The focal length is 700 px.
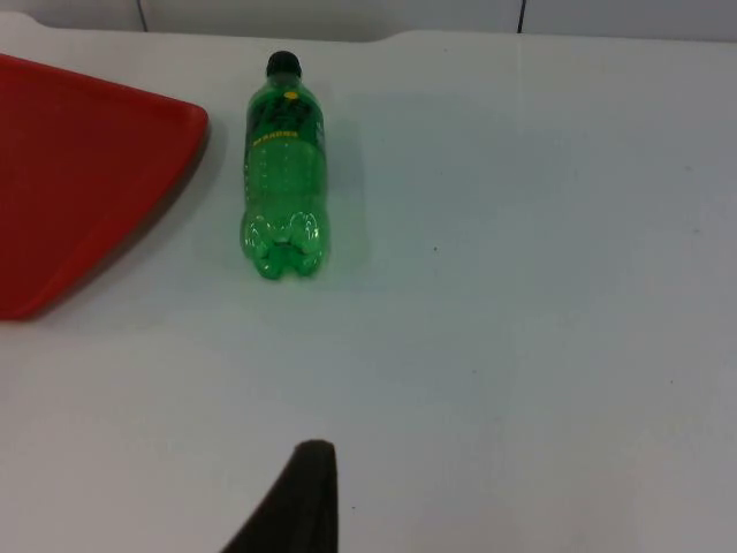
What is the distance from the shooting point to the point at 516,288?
0.507 meters

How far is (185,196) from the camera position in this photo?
0.573 metres

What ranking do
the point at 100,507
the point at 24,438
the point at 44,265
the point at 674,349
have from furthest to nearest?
1. the point at 44,265
2. the point at 674,349
3. the point at 24,438
4. the point at 100,507

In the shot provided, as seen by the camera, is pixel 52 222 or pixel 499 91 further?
pixel 499 91

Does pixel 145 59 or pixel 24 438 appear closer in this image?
pixel 24 438

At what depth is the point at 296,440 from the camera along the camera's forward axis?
0.429 metres

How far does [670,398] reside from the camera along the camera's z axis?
1.465 feet

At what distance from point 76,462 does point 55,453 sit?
1.5 centimetres

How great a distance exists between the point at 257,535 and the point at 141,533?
1.134 ft

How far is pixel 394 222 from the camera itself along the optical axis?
21.72 inches

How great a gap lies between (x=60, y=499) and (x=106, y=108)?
0.376 meters

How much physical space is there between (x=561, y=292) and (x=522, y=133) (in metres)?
0.186

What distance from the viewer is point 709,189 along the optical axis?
1.881 ft

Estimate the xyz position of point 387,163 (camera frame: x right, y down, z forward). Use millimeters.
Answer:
(17, -114, 599)

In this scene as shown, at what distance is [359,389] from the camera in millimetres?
452

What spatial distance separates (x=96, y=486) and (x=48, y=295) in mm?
149

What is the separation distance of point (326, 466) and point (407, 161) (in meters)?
0.518

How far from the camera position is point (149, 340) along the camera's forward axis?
47.9 cm

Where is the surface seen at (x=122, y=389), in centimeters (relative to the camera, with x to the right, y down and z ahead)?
(-15.7, 6.0, 45.4)

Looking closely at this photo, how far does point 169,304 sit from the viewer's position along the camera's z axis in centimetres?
49.9

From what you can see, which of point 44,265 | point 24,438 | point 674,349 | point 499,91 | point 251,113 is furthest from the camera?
point 499,91

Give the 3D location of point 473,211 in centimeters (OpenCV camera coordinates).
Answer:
(8.5, -6.8, 56.0)

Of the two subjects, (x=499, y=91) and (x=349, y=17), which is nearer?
(x=499, y=91)
